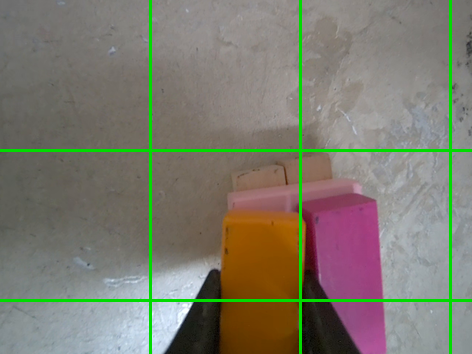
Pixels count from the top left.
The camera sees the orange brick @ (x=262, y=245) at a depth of 0.09 m.
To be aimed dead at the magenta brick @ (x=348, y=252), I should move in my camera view up.
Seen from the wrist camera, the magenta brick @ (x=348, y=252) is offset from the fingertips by 0.03 m to the right.
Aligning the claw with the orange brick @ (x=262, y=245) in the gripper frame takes 0.00 m to the right and 0.02 m up.
